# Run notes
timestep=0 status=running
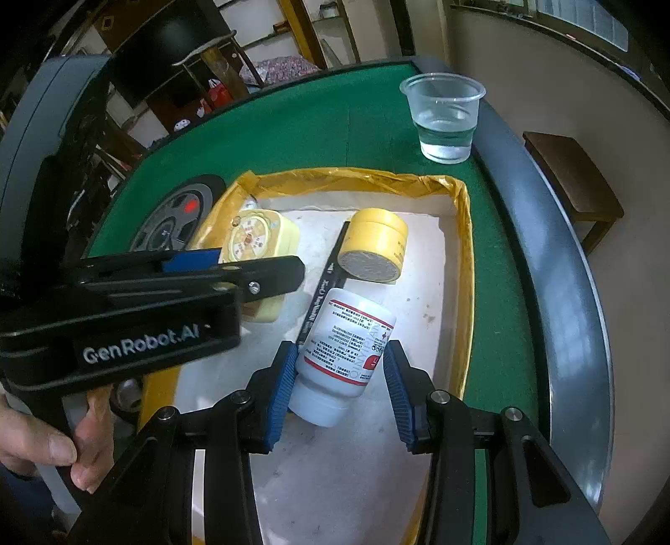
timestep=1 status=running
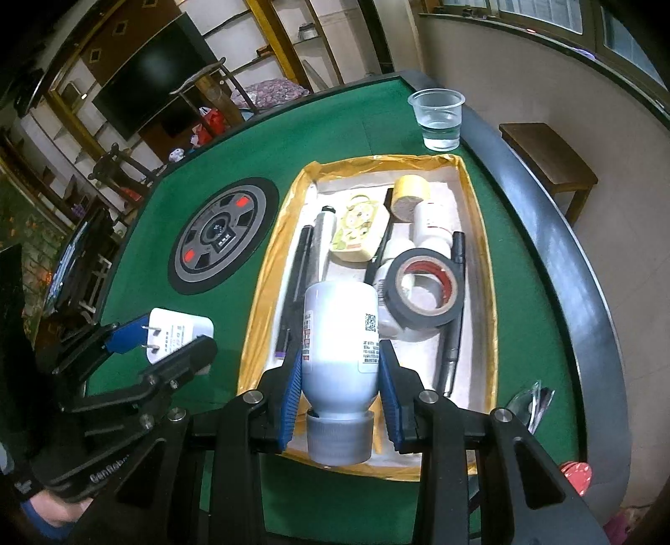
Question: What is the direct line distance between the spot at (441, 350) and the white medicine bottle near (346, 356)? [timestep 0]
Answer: Roughly 0.068 m

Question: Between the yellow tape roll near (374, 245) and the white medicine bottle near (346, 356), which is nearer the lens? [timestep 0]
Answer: The white medicine bottle

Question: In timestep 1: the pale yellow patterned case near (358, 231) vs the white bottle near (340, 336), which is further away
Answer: The pale yellow patterned case

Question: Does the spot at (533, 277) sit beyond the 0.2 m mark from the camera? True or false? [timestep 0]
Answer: False

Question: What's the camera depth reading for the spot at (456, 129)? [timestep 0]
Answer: Roughly 0.169 m

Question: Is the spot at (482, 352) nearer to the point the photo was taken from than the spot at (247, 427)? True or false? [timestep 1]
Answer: False

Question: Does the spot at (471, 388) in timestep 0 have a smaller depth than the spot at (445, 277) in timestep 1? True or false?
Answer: True

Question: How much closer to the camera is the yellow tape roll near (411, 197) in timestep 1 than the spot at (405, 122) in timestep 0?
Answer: 0.034 m

